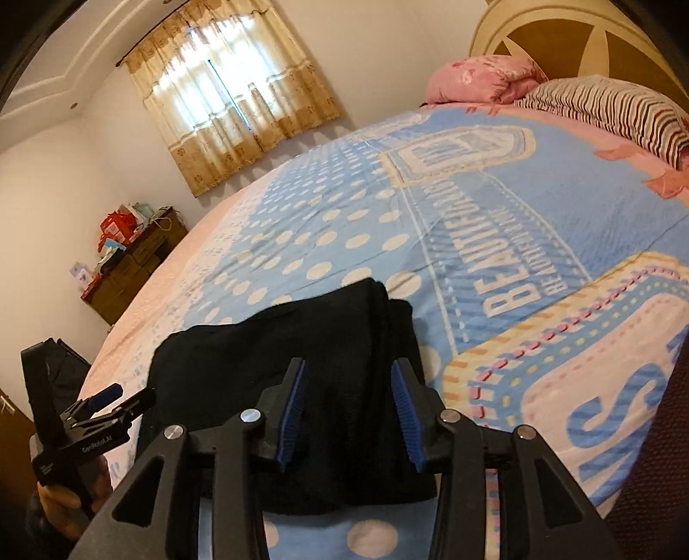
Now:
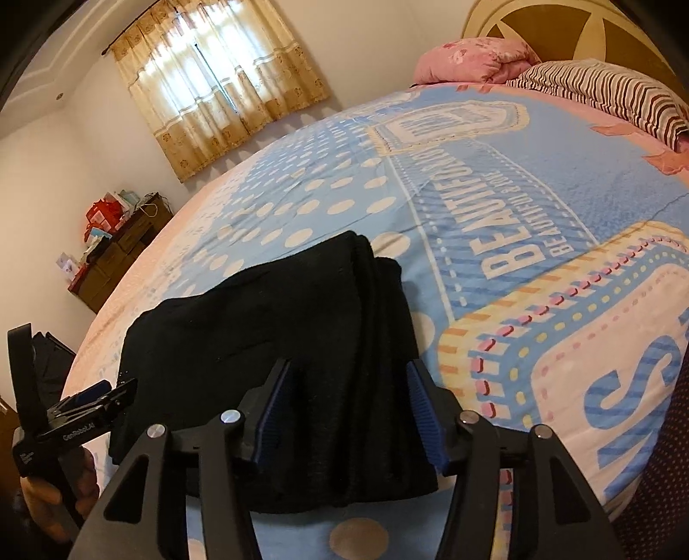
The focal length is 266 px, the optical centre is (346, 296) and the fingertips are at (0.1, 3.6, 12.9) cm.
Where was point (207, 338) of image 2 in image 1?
[241, 366]
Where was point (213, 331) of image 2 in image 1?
[247, 360]
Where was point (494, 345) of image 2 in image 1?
[490, 376]
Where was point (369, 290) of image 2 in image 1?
[381, 327]
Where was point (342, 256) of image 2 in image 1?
[360, 299]
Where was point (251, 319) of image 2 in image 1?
[283, 352]
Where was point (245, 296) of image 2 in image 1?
[277, 331]
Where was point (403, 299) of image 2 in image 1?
[412, 335]
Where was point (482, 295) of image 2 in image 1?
[482, 331]
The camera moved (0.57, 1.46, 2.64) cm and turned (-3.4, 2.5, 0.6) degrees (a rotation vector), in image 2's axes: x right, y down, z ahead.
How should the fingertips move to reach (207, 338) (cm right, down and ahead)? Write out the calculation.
Same point in image 1: (241, 366)
Lens distortion: too large to triangulate
Depth by eye ≈ 15.6 cm
Right of the camera ≈ -9.2 cm
Down from the camera ≈ 2.8 cm
Offset = (right, down, depth) − fingertips = (-9.2, 2.8, 15.6) − (0.1, 3.6, 12.9) = (-9.3, -0.8, 2.7) cm
Between the fingers? no
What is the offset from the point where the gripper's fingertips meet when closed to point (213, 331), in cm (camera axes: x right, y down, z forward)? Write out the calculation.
Same point in image 1: (247, 360)
Lens distortion: too large to triangulate
Depth by eye ≈ 15.7 cm
Right of the camera ≈ -8.7 cm
Down from the camera ≈ 2.3 cm
Offset = (right, down, depth) − fingertips = (-8.7, 2.3, 15.7) − (0.1, 3.6, 12.9) = (-8.8, -1.3, 2.8) cm
Between the fingers? no
